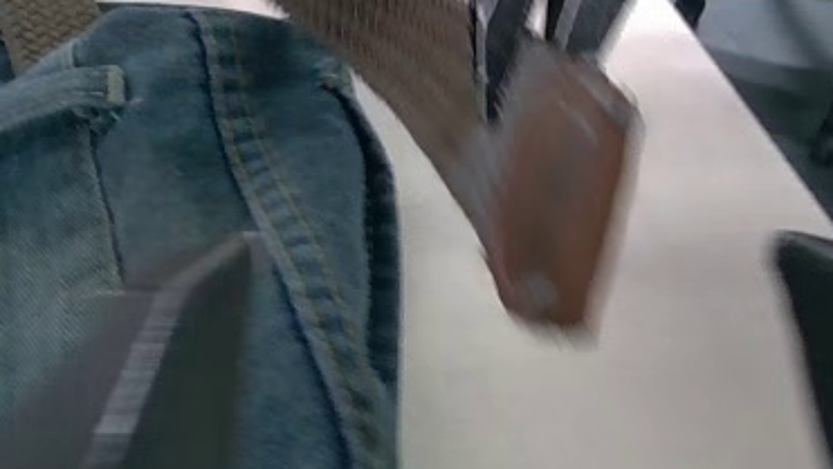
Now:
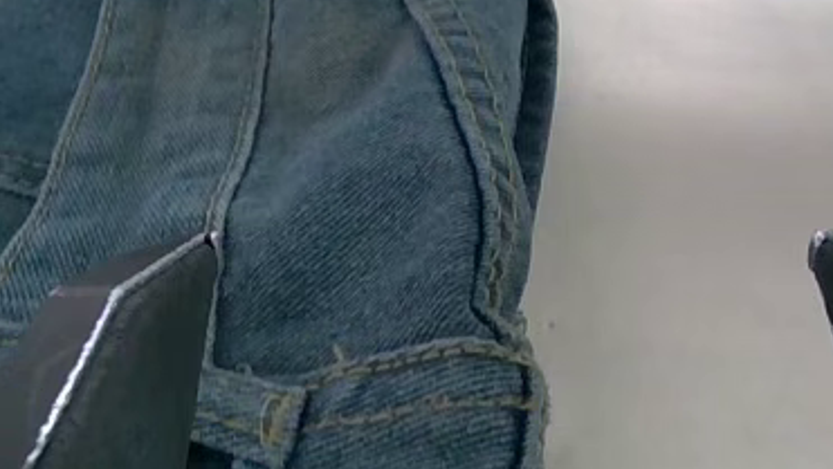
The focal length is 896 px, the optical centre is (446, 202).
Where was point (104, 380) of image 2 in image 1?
on the gripper
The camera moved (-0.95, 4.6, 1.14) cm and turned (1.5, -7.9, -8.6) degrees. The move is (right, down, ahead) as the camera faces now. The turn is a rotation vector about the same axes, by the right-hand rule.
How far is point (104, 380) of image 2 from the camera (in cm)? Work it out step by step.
In image 1: it moves with the camera, so can't triangulate
Depth by eye ≈ 6.8 cm
